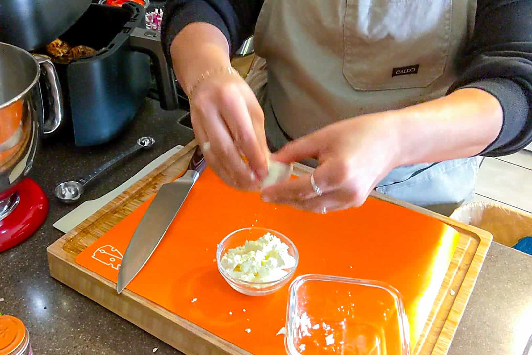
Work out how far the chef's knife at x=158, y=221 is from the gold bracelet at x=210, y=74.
roughly 23.1 centimetres
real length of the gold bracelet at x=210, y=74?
roughly 5.9 centimetres
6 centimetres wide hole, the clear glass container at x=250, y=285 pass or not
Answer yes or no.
no
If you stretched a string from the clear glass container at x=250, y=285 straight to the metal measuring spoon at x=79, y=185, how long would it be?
roughly 31.9 centimetres
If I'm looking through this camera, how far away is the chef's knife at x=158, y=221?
roughly 97.6 centimetres
